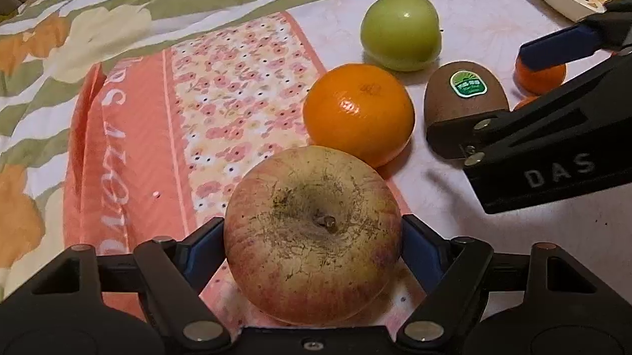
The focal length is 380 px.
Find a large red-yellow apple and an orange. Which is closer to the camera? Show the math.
Large red-yellow apple: pixel (313, 221), depth: about 12.6 cm
Orange: pixel (358, 110), depth: about 18.4 cm
Depths: 12.6 < 18.4
Closer to the camera: large red-yellow apple
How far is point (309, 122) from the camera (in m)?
0.192
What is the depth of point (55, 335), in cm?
5.0
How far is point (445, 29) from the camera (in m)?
0.283
